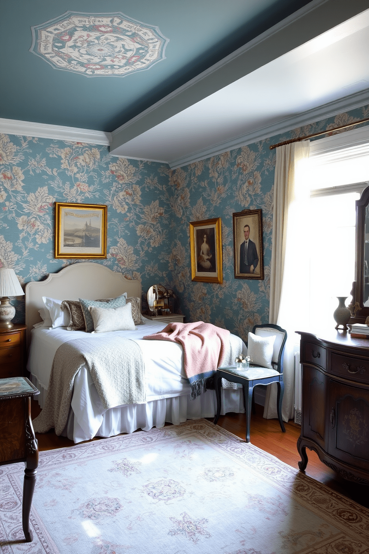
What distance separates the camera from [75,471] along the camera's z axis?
3053mm

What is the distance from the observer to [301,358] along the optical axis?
3.18 m

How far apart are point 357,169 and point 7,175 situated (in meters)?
3.75

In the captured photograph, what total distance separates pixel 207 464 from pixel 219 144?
348 centimetres

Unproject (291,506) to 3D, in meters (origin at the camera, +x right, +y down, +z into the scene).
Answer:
(0.65, 1.39, 2.64)

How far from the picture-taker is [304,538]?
2.33 meters

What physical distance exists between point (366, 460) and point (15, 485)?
87.6 inches

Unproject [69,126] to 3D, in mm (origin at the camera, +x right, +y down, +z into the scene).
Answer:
(-1387, -1808, 5254)

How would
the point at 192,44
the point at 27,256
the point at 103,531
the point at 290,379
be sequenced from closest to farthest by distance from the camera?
1. the point at 103,531
2. the point at 192,44
3. the point at 290,379
4. the point at 27,256

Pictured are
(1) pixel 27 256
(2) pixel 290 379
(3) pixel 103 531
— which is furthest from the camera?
(1) pixel 27 256

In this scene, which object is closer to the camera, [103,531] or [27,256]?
[103,531]

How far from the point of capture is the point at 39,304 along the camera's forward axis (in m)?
5.14

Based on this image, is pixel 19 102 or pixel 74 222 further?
pixel 74 222

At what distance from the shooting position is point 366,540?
2305 millimetres

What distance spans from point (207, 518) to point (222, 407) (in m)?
1.74

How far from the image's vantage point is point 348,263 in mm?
3973

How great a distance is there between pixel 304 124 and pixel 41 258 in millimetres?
3302

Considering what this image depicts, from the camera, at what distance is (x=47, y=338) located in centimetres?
435

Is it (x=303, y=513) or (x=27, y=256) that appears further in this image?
(x=27, y=256)

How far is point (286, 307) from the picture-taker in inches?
161

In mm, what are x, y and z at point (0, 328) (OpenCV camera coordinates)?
(-1942, 548, 4605)

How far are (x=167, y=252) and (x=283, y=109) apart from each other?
2.80 metres

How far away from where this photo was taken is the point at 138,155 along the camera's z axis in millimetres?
5742
